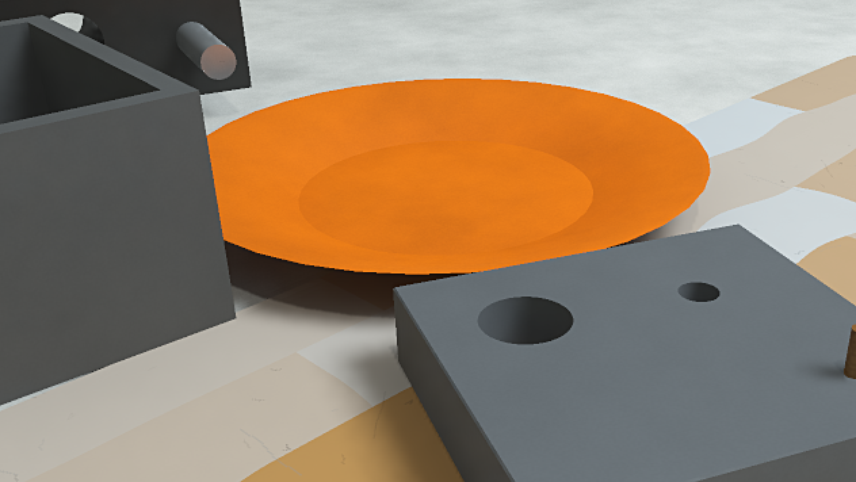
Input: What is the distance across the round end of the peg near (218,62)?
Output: 1.6 cm
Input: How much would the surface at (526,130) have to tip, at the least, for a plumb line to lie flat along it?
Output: 68°
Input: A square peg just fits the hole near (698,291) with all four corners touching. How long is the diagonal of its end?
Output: 1.1 cm
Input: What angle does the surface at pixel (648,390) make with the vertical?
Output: 90°
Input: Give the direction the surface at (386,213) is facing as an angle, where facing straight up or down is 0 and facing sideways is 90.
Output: 0°
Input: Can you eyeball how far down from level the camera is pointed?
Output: 25°
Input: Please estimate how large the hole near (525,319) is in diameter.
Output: 2.5 cm
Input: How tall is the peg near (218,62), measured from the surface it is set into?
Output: 5.0 cm
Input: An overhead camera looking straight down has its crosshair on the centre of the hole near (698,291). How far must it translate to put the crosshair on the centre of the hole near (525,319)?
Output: 4.9 cm
